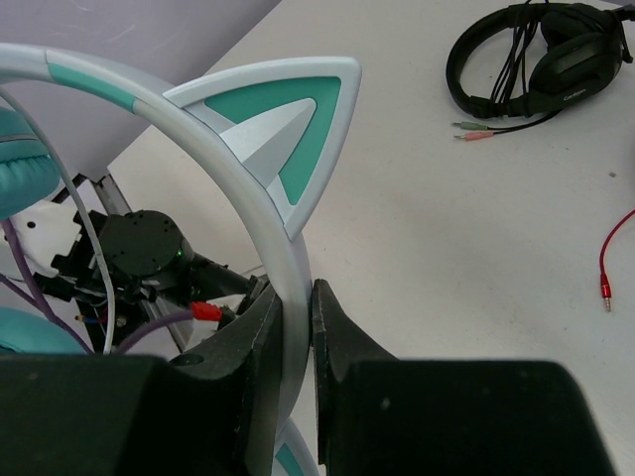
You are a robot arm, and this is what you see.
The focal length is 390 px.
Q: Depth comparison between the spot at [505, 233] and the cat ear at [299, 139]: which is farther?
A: spot at [505, 233]
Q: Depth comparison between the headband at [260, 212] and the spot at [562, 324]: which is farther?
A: spot at [562, 324]
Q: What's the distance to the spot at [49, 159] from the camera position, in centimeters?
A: 13.5
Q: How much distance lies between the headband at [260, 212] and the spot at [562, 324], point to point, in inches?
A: 15.0
